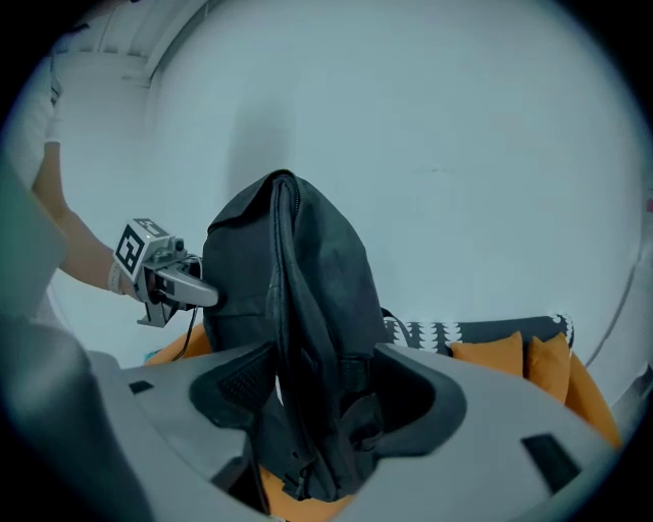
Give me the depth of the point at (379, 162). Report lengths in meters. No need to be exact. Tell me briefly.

In camera coordinates, the point at (379, 162) has a depth of 0.29 m.

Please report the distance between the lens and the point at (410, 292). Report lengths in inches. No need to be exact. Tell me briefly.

The point at (410, 292) appears at a camera distance of 14 in.

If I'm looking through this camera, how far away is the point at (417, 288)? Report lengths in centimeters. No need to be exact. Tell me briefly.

In camera coordinates, the point at (417, 288) has a depth of 35 cm.

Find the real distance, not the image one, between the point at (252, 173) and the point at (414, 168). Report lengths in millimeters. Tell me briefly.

The 3D distance between the point at (252, 173) and the point at (414, 168) comes to 460 mm.

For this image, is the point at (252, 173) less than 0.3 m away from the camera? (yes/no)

no

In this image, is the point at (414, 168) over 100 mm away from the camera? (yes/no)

yes

